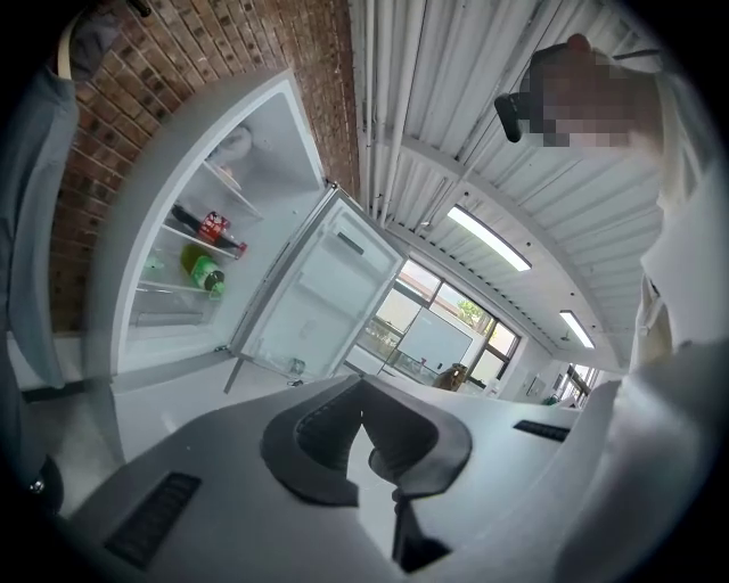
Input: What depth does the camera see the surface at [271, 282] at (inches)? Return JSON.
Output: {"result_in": 23.9}
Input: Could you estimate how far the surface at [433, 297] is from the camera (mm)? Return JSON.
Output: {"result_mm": 3451}
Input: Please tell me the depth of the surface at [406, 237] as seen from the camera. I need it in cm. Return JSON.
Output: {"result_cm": 338.7}
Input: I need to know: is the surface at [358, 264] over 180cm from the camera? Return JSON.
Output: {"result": false}
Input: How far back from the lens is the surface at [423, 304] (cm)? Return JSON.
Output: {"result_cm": 342.2}
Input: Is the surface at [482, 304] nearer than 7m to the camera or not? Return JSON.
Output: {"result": true}
